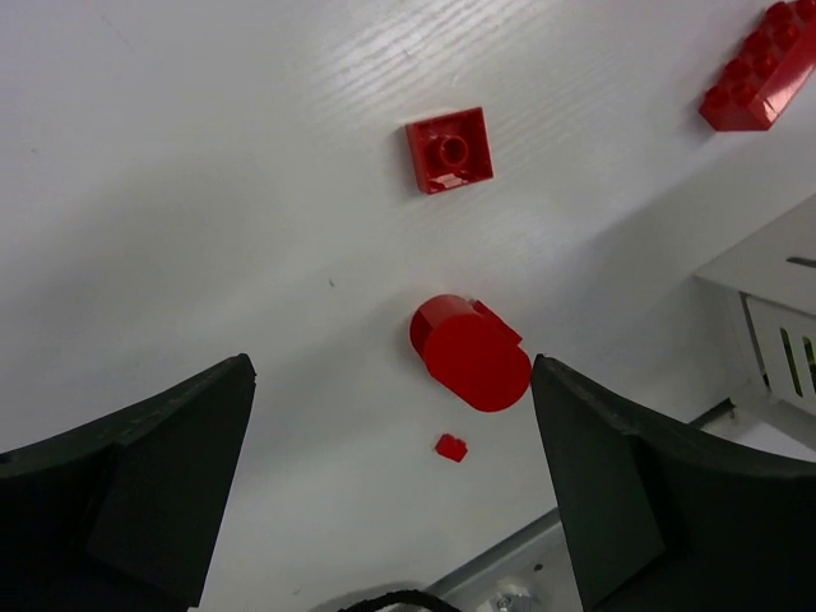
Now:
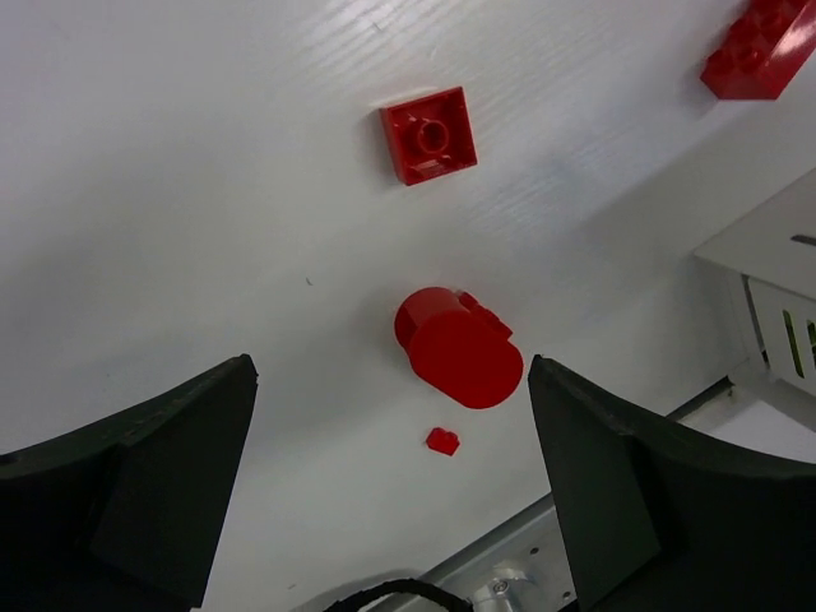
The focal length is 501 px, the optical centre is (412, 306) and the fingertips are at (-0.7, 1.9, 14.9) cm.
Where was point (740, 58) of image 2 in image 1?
[734, 92]
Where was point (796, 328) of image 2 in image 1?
[793, 346]
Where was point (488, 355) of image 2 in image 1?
[499, 359]
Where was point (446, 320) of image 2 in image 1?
[460, 322]
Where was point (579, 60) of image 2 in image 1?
[588, 90]
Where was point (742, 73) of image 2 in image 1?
[737, 106]
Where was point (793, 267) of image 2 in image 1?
[790, 285]
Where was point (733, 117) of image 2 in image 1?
[731, 147]
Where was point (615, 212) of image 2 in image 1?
[621, 231]
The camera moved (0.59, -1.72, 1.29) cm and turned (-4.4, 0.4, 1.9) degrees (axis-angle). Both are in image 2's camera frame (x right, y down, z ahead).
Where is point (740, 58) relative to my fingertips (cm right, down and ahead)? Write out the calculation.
Same point in image 1: (734, 92)
Lens distortion: small
Without the rotation = (734, 92) rotated by (4.4, -0.4, -1.9) degrees = (733, 35)
Shift in y = 35 - 58 = -23 px
Pixels from centre = 35 - 306 = -271 px
Depth = (focal length · move down - pixels from centre · move ahead) / shift = (501 · (-1.72) - (-271) · 1.29) / (-23) = (-861.72 - (-349.59)) / (-23) = -512.13 / (-23) = 22.3 cm
Right of the camera ≈ 14.8 cm
Down from the camera ≈ -11.2 cm
Offset = (right, down, depth) - fingertips = (14.8, -11.2, 22.3) - (-0.7, 1.9, 14.9) = (15.5, -13.1, 7.4) cm
Would the fingertips close on that exact spot? no
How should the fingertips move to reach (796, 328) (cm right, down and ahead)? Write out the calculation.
Same point in image 1: (793, 346)
Lens distortion: small
Without the rotation = (793, 346) rotated by (4.4, -0.4, -1.9) degrees = (787, 295)
Shift in y = 295 - 328 = -33 px
Pixels from centre = 295 - 306 = -11 px
Depth = (focal length · move down - pixels from centre · move ahead) / shift = (501 · (-1.72) - (-11) · 1.29) / (-33) = (-861.72 - (-14.19)) / (-33) = -847.53 / (-33) = 25.7 cm
Right of the camera ≈ 19.9 cm
Down from the camera ≈ 1.1 cm
Offset = (right, down, depth) - fingertips = (19.9, 1.1, 25.7) - (-0.7, 1.9, 14.9) = (20.6, -0.8, 10.8) cm
Would the fingertips close on that exact spot? no
